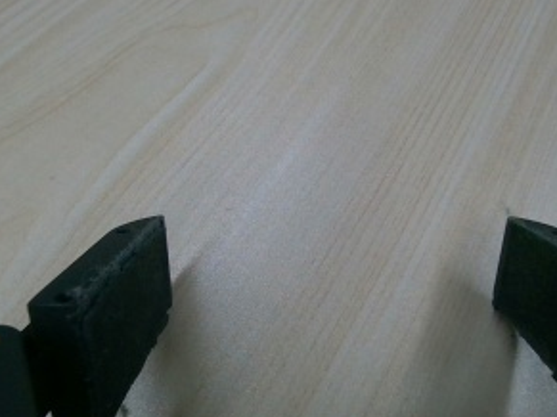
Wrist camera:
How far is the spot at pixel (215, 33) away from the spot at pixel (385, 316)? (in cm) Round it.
11 centimetres.

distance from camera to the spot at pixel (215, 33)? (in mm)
151 millimetres.

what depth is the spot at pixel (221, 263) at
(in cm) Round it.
11 centimetres.

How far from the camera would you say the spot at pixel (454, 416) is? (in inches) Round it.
3 inches.

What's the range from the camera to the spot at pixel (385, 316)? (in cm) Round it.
10 centimetres.

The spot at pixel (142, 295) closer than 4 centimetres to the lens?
No.

